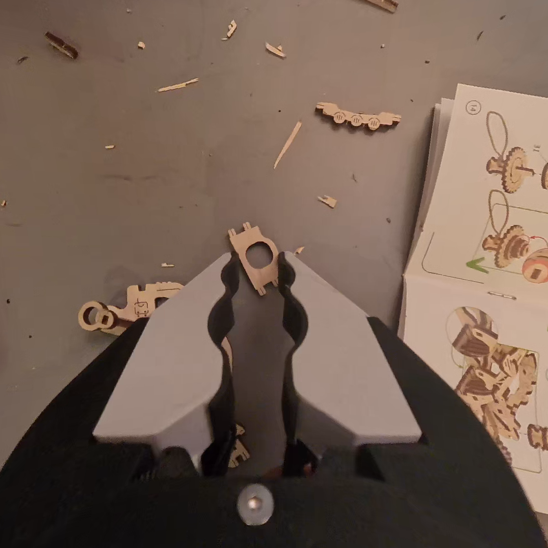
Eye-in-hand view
Depth of the spot at (73,9) from the viewer?

The depth is 170 mm.

Give me the range from the camera to the spot at (508,369).

Looks like 141 mm.

Estimate depth: the spot at (545,154).

Roughly 145 mm.

